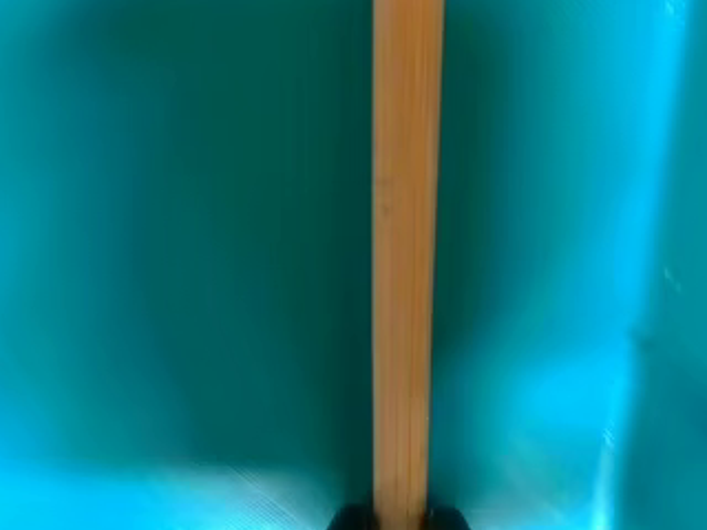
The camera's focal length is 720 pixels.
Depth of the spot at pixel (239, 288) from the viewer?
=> It's roughly 0.086 metres from the lens.
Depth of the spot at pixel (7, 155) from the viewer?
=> It's roughly 0.084 metres from the lens.
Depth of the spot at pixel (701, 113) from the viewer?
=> It's roughly 0.075 metres from the lens.
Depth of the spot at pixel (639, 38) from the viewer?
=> It's roughly 0.075 metres from the lens.
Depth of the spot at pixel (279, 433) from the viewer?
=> It's roughly 0.091 metres from the lens.
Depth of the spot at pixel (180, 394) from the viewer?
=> It's roughly 0.091 metres from the lens.
